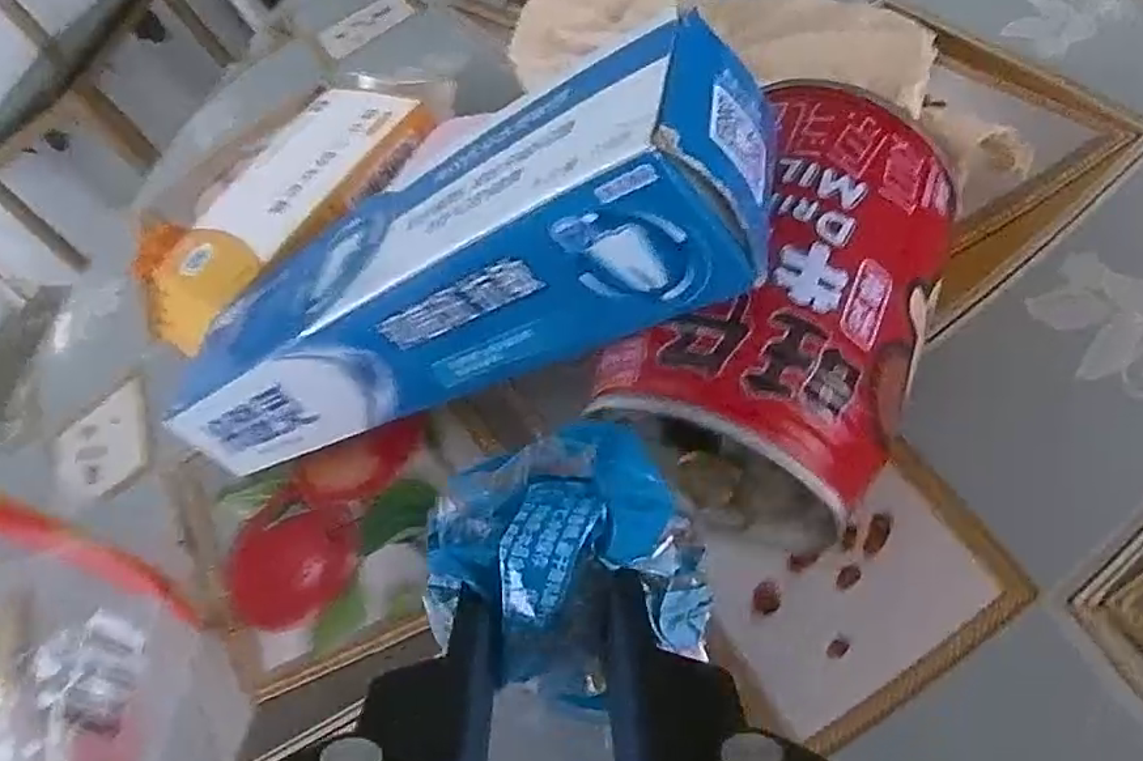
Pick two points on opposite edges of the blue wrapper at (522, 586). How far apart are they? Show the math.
Actual size ≈ 4.0 cm
Edge pixels: (432, 626), (685, 516)
Size in the image = √((685 − 432)² + (626 − 516)²) = 276 px
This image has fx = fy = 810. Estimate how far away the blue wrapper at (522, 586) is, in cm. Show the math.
Depth = focal length × actual size / size in the image = 810 × 4.0 / 276 = 11.7 cm
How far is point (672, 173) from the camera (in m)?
0.119
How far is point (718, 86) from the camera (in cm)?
13.1
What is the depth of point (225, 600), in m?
0.240
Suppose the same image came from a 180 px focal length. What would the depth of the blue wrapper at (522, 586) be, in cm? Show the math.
Depth = focal length × actual size / size in the image = 180 × 4.0 / 276 = 2.6 cm
